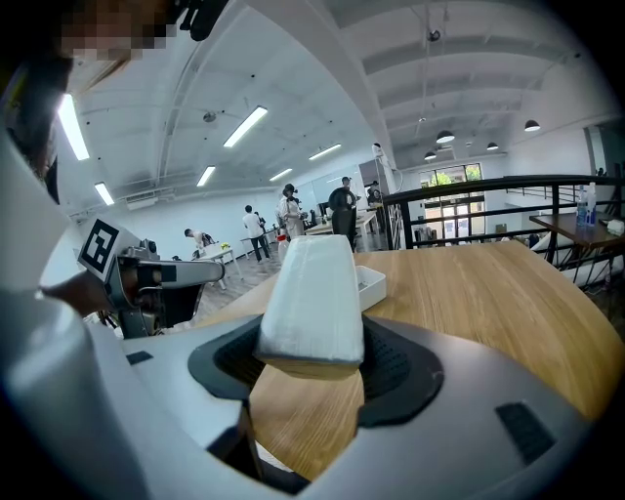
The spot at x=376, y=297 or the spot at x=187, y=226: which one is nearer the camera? The spot at x=376, y=297
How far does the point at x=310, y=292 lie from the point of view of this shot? 0.3 feet
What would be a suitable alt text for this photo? A wrist-camera view of a robotic gripper above a wooden table in a bright, open room with people in the background.
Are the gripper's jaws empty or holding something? The gripper's jaws are holding a pale, block-shaped object.
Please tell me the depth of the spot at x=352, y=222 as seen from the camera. 4.1 feet
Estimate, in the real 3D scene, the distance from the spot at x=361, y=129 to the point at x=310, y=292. 18.4 feet
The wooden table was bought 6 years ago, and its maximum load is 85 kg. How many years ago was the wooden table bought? The wooden table was bought 6 years ago.
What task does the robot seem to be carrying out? Picking up or moving an object
